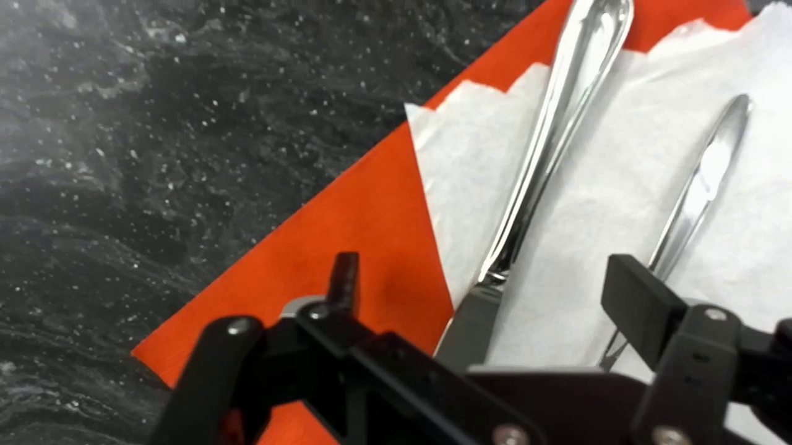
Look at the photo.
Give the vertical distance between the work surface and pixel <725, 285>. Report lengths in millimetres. It's 0 millimeters up.
